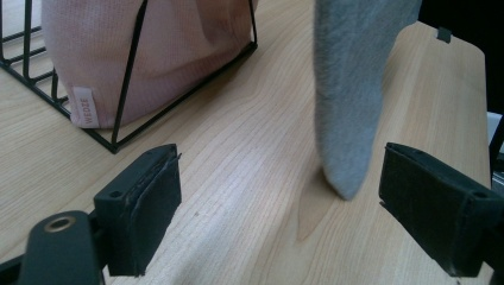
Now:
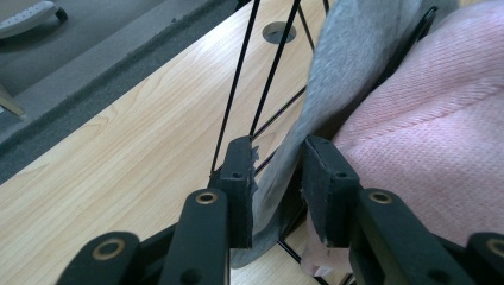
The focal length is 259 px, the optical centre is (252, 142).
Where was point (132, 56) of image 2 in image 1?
out of view
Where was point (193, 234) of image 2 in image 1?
on the gripper
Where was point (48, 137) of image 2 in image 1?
out of view
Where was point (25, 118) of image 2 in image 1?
out of view
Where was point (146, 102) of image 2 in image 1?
out of view
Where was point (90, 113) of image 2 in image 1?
out of view
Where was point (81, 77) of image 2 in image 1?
out of view
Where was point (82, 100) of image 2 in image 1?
out of view
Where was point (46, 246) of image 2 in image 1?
out of view
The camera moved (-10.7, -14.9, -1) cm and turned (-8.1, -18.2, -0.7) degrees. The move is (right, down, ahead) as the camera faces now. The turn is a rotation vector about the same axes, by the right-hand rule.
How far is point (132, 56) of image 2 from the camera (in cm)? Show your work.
In image 1: out of view, so can't triangulate
Estimated depth ≈ 122.1 cm
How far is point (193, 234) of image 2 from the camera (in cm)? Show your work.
In image 1: it moves with the camera, so can't triangulate
Estimated depth ≈ 5.8 cm
